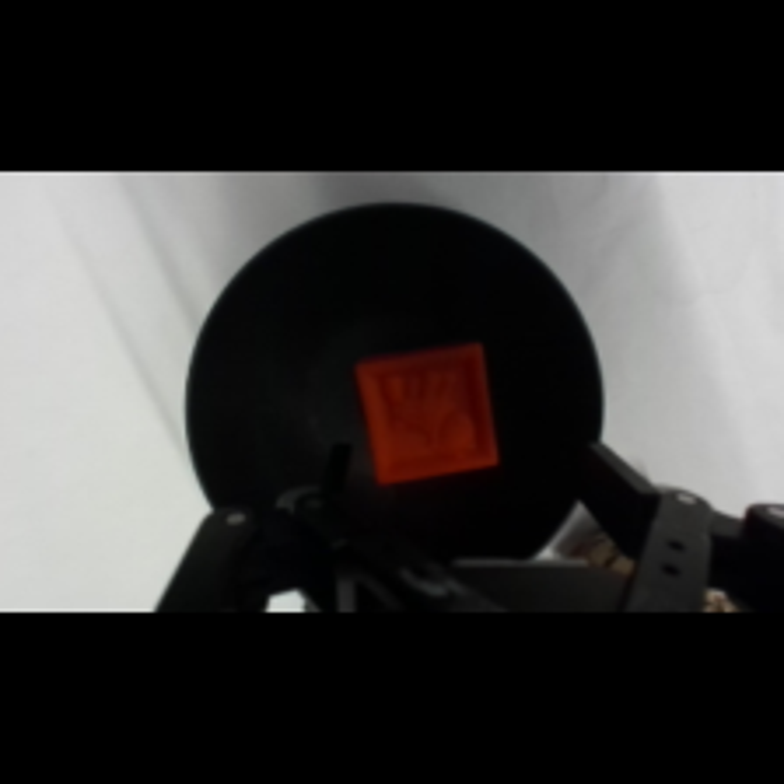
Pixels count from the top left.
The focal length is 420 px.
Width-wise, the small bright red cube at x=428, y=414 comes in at 6 centimeters.
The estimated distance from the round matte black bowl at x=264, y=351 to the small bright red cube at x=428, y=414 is 9 centimeters.
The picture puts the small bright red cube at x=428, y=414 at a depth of 19 centimeters.
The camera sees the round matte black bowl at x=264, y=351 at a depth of 21 centimeters.
